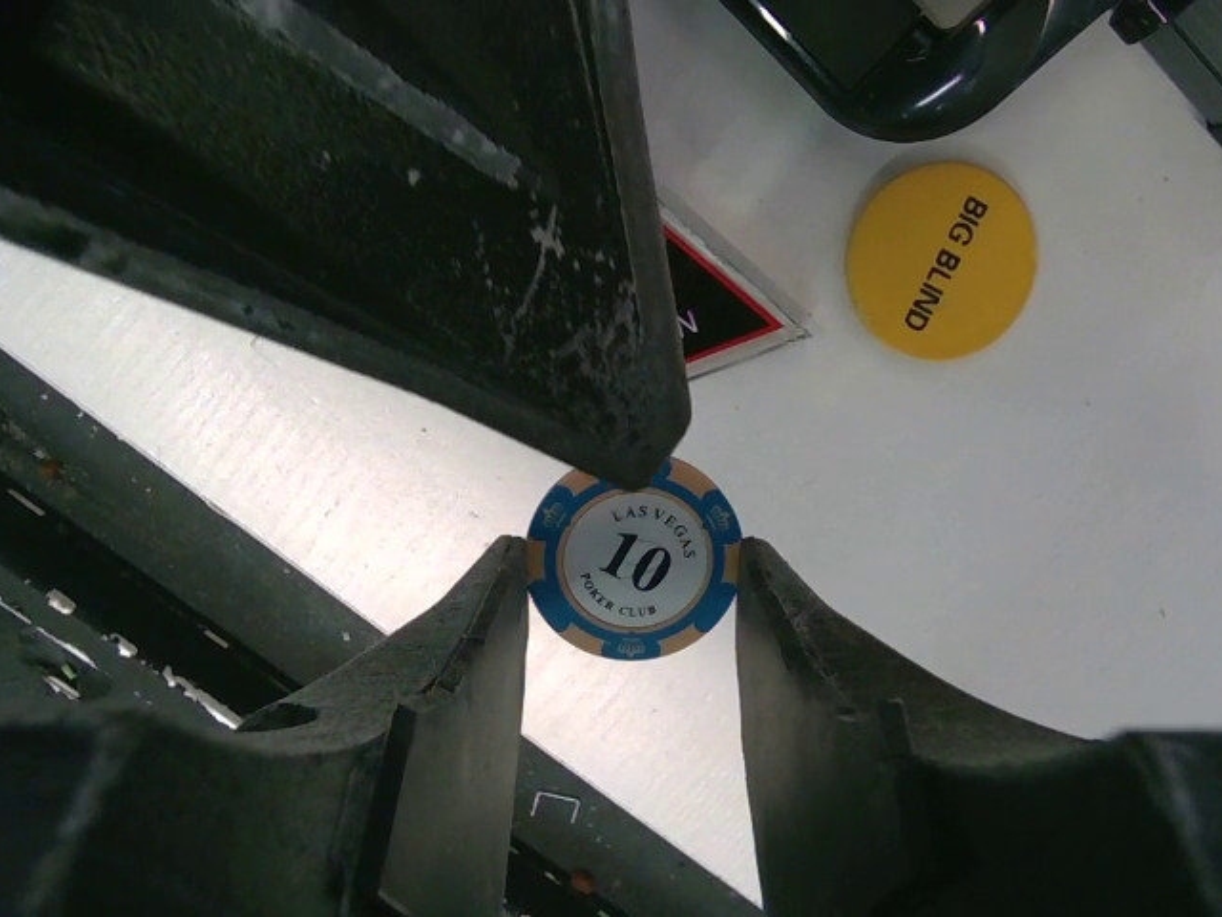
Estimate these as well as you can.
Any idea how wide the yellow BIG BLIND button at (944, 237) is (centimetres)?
To grasp the yellow BIG BLIND button at (944, 237), the gripper must open about 4.8 centimetres.

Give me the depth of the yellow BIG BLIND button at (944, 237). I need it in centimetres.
The yellow BIG BLIND button at (944, 237) appears at a camera distance of 20.1 centimetres.

